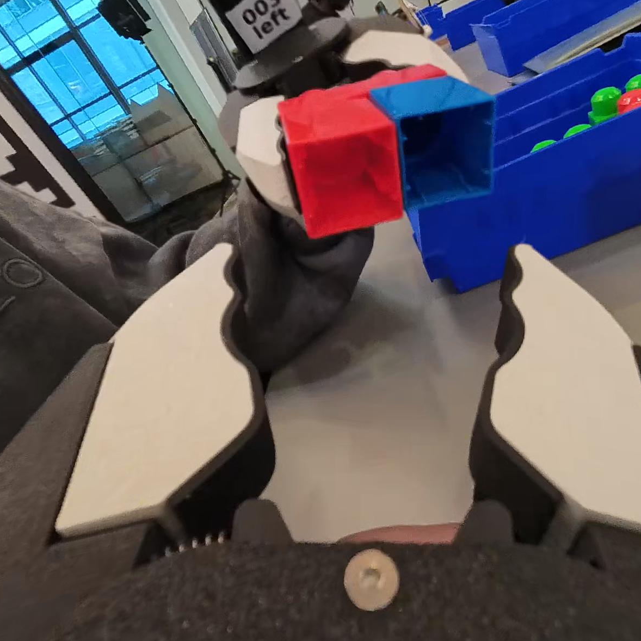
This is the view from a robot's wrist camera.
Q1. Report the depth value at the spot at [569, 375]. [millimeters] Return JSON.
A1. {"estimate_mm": 77}

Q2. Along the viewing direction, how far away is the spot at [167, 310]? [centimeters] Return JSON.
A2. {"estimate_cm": 10.1}

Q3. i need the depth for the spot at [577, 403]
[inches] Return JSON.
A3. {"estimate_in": 2.8}

